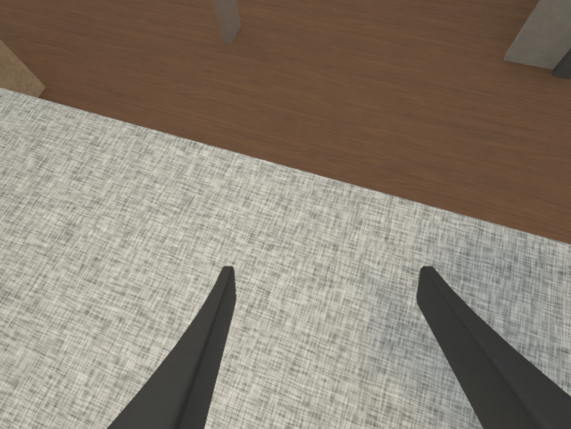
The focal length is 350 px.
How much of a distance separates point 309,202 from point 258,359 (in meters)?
0.16

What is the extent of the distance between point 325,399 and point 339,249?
0.439 ft

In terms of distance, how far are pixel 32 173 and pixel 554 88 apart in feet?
6.00

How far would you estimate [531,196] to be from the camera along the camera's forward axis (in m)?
1.28

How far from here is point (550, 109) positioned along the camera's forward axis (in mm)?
1419

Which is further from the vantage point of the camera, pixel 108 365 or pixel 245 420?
pixel 108 365

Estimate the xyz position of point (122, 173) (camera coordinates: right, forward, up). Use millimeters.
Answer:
(-186, 399, 46)

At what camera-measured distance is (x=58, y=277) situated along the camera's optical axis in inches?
14.00

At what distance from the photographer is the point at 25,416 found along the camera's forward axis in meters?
0.31

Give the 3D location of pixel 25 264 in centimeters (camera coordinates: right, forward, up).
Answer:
(-27.1, 36.3, -5.2)

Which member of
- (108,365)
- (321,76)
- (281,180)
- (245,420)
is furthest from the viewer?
(321,76)

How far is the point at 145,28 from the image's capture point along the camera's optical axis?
175.1 cm

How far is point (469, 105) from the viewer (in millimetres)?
1452

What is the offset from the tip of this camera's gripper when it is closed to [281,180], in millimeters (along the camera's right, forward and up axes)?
(-17, 272, 60)

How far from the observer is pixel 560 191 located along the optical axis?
127.9 cm

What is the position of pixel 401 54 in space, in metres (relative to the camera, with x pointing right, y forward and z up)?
(0.523, 1.580, 0.721)

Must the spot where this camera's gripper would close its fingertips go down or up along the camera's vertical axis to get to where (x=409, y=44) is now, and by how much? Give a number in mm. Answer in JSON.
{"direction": "up", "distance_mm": 802}

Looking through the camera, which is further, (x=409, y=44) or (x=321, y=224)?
(x=409, y=44)

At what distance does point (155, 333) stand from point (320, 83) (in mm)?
1426

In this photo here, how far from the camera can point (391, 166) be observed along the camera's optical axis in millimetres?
1362

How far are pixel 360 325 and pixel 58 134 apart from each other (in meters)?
0.41

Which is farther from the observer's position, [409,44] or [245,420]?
[409,44]

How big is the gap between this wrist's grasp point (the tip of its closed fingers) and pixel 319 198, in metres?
0.26

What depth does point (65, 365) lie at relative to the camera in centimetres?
32.2

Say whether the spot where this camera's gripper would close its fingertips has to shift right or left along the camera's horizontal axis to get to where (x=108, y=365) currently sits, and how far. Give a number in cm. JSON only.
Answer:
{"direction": "left", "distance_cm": 17.5}

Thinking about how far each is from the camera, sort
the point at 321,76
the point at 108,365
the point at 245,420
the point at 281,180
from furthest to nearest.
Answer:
the point at 321,76, the point at 281,180, the point at 108,365, the point at 245,420

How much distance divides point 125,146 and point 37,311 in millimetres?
197
